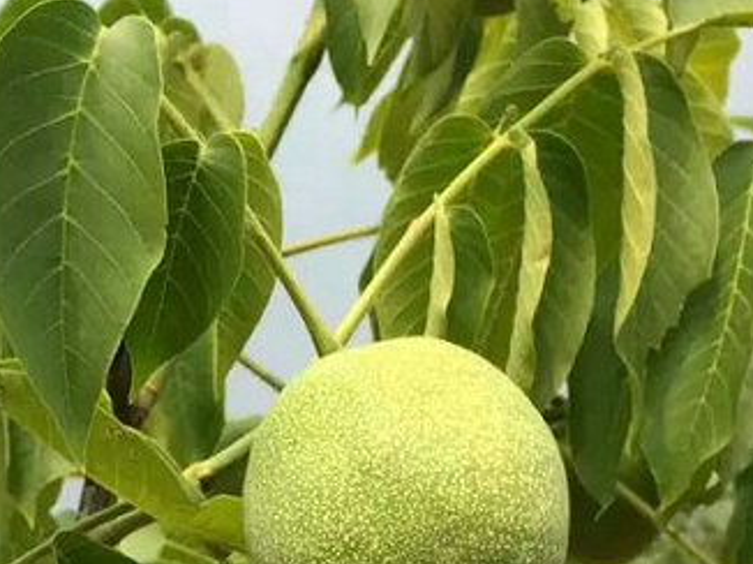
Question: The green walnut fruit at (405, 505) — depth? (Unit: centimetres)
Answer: I'd say 42.8 cm.

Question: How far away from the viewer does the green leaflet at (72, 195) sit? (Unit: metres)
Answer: It's about 0.413 m away.

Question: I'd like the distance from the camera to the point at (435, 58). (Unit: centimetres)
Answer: It's roughly 57.6 cm from the lens.

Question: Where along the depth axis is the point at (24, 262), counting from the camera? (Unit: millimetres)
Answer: Depth: 409 mm.

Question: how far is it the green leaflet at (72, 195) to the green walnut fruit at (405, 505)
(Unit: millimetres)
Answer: I'd say 74 mm.

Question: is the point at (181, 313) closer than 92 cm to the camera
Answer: yep

